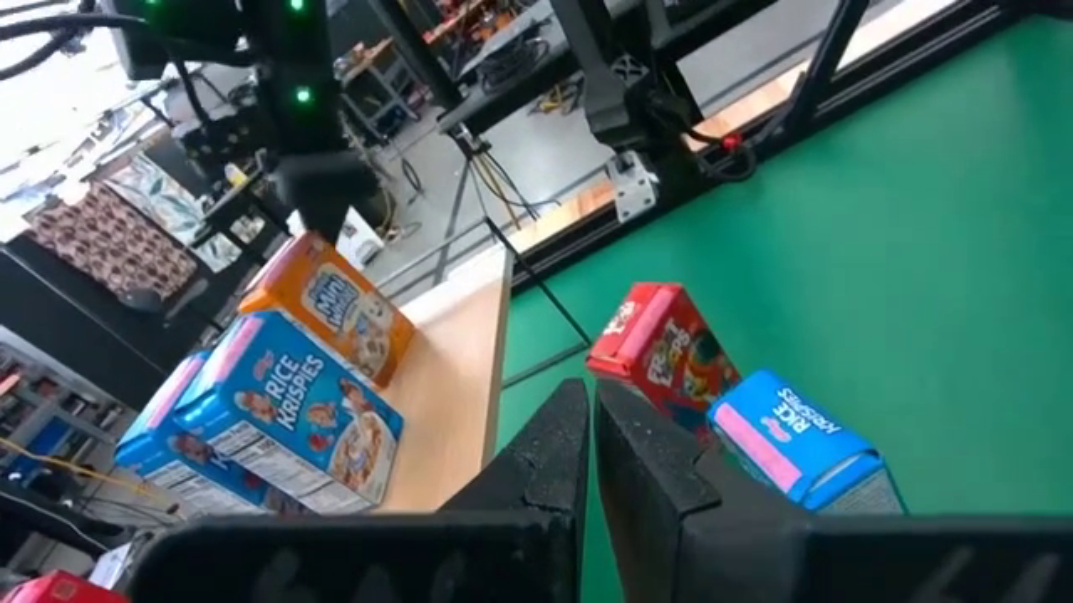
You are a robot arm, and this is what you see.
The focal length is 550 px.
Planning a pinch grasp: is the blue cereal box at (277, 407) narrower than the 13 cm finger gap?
yes
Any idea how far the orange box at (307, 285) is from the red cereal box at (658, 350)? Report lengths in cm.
roughly 26.6 cm
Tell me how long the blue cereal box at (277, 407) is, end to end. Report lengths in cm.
roughly 12.9 cm
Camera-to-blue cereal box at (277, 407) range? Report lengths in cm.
roughly 30.6 cm
